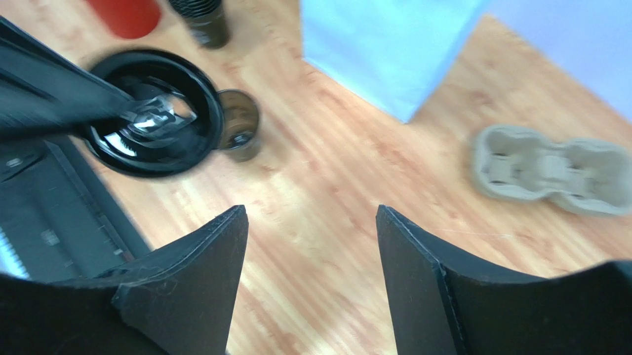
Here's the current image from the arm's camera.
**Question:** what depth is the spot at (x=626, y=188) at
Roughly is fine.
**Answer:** 42 cm.

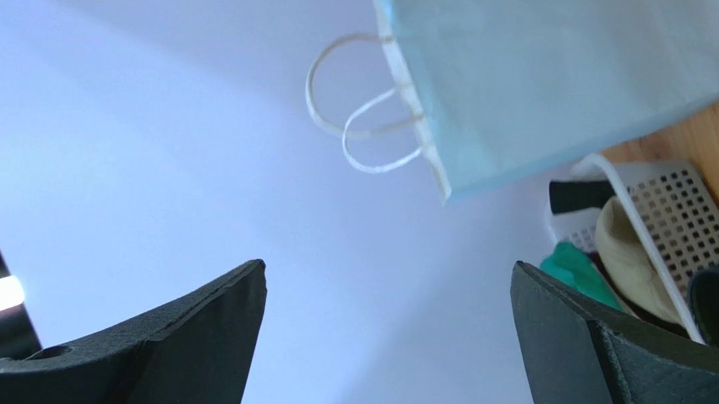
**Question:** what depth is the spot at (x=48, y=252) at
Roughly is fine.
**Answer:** 71 cm.

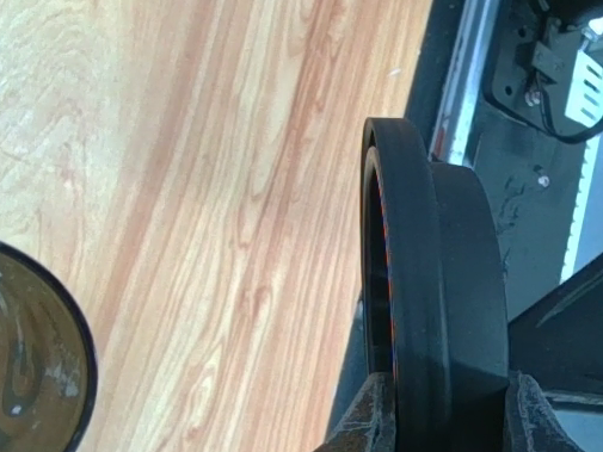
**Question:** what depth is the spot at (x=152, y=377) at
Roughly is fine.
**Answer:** 36 cm.

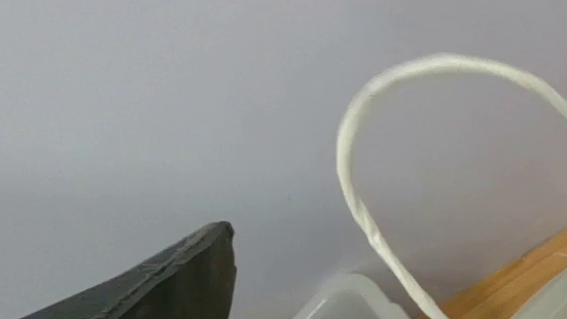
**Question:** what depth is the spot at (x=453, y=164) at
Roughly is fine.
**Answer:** 44 cm.

